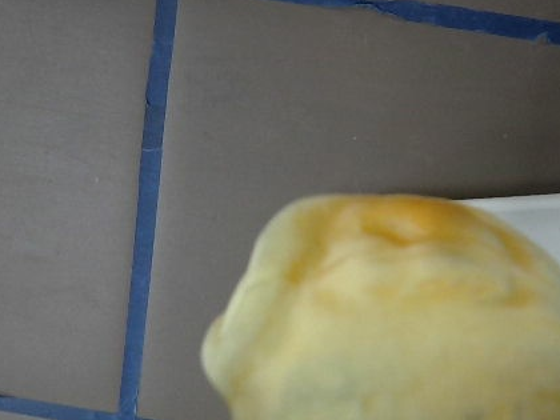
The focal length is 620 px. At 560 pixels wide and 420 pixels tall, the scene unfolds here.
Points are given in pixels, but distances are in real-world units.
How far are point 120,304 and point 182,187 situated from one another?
0.07 meters

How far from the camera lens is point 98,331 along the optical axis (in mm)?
341

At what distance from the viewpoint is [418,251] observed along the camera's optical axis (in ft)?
0.56

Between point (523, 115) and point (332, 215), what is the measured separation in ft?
0.45

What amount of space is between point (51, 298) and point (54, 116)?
9.6cm

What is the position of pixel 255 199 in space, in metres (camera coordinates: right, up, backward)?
(-0.012, 0.005, -0.311)

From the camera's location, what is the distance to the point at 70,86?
0.31 metres

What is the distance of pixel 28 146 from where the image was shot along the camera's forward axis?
1.046ft

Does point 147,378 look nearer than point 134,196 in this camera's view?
No

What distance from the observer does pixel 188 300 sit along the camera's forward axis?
12.98 inches

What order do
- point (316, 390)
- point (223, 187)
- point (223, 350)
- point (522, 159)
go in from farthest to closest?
point (223, 187), point (522, 159), point (223, 350), point (316, 390)

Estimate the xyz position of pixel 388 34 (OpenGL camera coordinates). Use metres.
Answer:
(0.050, 0.082, -0.281)

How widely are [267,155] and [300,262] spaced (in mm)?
127

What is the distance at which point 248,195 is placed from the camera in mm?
311

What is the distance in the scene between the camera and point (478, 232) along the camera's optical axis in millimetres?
183

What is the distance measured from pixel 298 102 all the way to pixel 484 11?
9.7 cm

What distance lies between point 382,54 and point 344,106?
0.03 meters

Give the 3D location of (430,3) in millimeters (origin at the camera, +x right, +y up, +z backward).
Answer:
(69, 95, -275)

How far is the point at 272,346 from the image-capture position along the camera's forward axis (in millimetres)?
171

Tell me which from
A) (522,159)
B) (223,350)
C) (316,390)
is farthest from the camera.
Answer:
(522,159)

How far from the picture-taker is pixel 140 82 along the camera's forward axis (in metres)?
0.30

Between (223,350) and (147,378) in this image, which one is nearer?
(223,350)
